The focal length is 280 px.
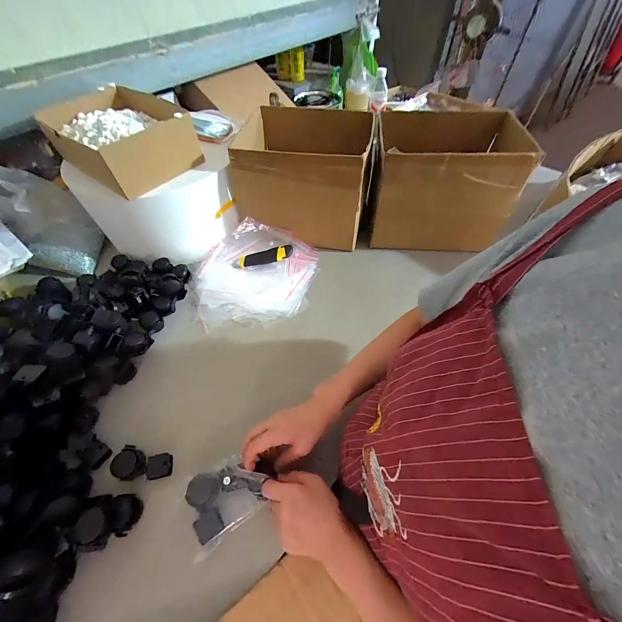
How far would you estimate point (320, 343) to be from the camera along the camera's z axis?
0.597m

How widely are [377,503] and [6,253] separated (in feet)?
2.854

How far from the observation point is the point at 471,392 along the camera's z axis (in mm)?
211

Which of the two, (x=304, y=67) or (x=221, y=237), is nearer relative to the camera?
(x=221, y=237)

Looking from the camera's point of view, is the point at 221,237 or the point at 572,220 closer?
the point at 572,220

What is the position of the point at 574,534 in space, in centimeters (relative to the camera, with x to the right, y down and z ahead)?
(13.3, 11.3, 14.1)

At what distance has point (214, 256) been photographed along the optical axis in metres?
0.743

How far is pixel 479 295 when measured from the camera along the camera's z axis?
0.253 m

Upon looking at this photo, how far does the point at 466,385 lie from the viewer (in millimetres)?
217

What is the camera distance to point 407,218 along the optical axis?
696mm

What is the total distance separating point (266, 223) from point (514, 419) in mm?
676

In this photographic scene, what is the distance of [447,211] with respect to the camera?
0.675 meters

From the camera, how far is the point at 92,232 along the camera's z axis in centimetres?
74.3

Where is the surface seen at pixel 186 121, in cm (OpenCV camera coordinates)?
(-26.2, -40.2, 59.0)

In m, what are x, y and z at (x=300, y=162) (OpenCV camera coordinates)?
(-0.022, -0.308, 0.578)

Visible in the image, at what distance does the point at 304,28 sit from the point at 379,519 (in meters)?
1.460

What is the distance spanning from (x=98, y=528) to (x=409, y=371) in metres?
0.461

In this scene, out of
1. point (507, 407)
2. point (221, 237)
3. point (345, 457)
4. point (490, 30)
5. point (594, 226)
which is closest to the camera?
point (507, 407)

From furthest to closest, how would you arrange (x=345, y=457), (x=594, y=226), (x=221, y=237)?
(x=221, y=237)
(x=345, y=457)
(x=594, y=226)

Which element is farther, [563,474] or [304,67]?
[304,67]

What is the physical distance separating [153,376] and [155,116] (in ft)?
2.116

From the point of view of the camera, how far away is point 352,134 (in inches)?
30.60

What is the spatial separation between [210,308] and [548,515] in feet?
2.067
